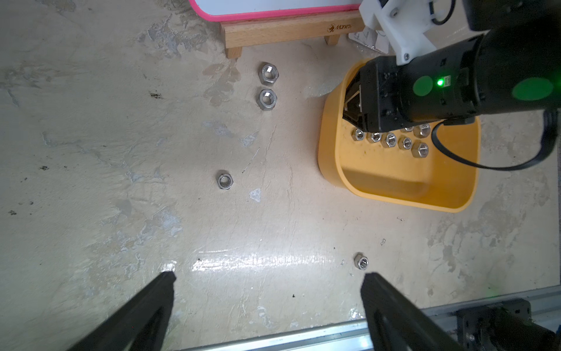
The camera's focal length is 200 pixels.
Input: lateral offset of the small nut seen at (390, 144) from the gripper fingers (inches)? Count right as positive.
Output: 7.5
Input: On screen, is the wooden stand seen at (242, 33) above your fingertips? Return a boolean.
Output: True
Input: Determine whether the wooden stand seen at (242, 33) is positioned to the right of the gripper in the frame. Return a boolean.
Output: False
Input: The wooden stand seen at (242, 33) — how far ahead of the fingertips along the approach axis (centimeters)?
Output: 18.5
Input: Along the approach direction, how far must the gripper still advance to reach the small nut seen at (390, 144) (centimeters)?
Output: 23.8
